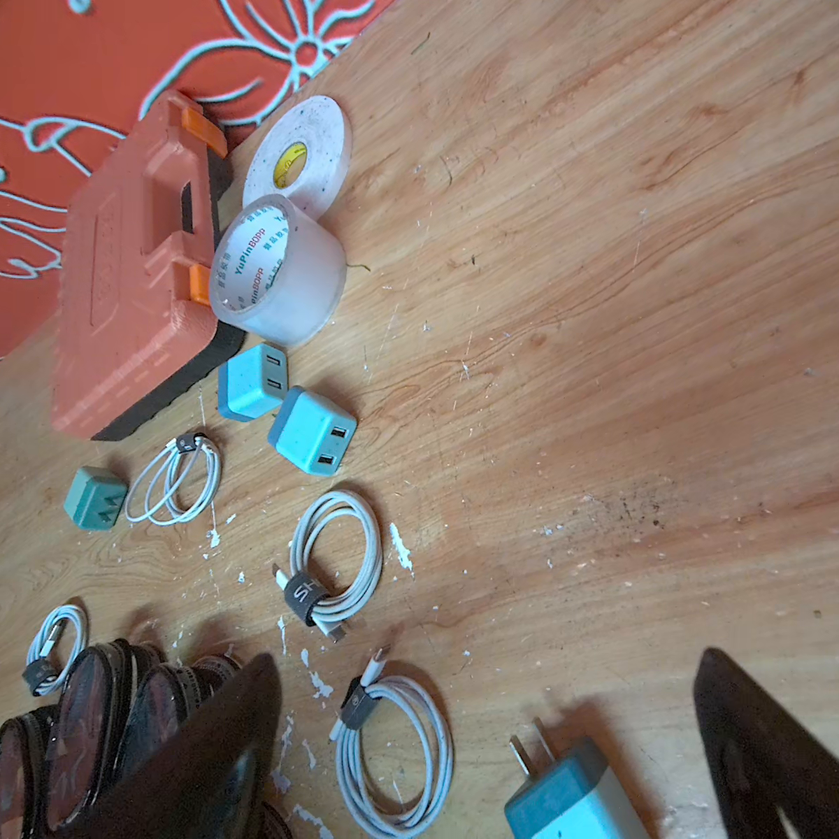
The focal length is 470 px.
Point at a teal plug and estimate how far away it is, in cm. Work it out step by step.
Pixel: (96, 493)
Edges: (70, 489), (120, 509)
Size in pixels = √((120 − 70)² + (509 − 489)²) = 54 px
Physical size ≈ 4.6 cm
Distance = focal length × physical size / size in pixels = 470 × 4.6 / 54 = 40.0 cm
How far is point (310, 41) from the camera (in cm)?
45.2
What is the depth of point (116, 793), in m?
0.063
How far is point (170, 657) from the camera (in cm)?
34.7
